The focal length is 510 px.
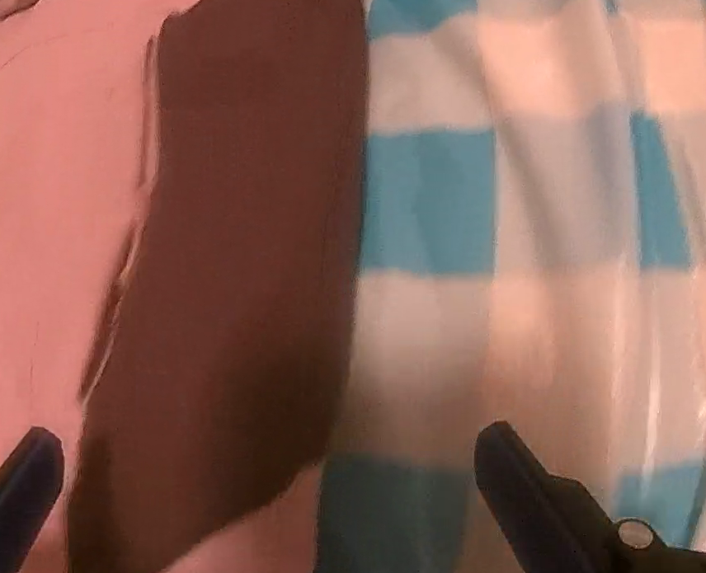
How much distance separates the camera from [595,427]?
0.364ft

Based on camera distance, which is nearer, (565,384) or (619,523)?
(619,523)

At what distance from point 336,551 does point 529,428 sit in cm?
5.8

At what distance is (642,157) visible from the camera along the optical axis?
0.129m

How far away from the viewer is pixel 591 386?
0.114 m

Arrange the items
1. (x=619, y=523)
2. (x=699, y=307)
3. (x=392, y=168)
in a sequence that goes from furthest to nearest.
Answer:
1. (x=392, y=168)
2. (x=699, y=307)
3. (x=619, y=523)

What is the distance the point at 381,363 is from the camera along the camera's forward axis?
131 mm

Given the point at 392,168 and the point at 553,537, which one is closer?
the point at 553,537

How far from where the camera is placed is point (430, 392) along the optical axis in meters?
0.126

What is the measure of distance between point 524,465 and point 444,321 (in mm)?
48

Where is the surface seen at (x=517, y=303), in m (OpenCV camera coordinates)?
(0.043, 0.004, 0.127)

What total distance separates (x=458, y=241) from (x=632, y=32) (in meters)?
0.106

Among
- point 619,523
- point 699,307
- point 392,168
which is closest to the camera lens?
point 619,523

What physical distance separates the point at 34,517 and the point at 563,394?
122 millimetres

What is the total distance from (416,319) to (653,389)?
67 mm

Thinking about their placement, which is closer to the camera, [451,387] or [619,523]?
[619,523]

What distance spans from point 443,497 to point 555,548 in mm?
46

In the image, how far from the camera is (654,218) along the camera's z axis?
4.86 inches

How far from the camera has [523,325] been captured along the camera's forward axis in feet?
0.411

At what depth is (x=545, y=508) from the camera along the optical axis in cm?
8.1

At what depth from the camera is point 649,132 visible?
0.429ft

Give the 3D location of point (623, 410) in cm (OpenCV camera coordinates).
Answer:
(6.8, 3.0, 11.0)

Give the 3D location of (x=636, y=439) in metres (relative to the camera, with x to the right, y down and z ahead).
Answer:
(0.072, 0.037, 0.107)
